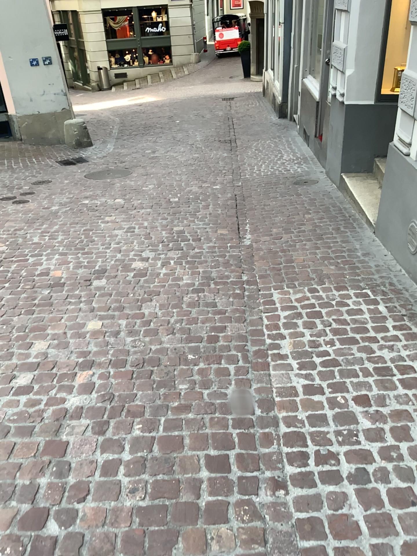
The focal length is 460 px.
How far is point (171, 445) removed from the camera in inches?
76.8

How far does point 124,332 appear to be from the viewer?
2822 mm

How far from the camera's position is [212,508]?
1661 millimetres

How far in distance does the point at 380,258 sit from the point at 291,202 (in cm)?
167

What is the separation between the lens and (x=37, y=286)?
11.4 feet

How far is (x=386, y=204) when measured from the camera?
3.70m

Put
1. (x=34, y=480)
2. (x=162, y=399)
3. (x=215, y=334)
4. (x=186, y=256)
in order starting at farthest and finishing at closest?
1. (x=186, y=256)
2. (x=215, y=334)
3. (x=162, y=399)
4. (x=34, y=480)

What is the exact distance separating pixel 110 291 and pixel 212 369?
1226 mm

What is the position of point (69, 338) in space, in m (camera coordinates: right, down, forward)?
(-0.83, 0.40, 2.77)

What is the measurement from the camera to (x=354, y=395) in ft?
7.09

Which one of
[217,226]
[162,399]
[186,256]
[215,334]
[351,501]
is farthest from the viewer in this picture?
[217,226]

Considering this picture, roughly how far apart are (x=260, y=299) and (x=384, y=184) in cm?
152

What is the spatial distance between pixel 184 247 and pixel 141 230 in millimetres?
662

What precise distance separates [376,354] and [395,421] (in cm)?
50

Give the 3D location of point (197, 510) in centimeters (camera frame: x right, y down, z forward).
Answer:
(-4, 85, 166)

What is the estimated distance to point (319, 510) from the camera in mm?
1640

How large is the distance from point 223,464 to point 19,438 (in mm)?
895

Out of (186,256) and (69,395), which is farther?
(186,256)

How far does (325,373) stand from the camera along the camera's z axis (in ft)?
7.66

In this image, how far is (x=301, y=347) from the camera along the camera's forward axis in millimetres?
2564

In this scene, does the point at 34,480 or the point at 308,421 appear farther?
the point at 308,421

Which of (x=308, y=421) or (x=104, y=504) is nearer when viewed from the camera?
(x=104, y=504)

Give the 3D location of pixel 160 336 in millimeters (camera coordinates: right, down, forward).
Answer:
(-279, 386, 2760)
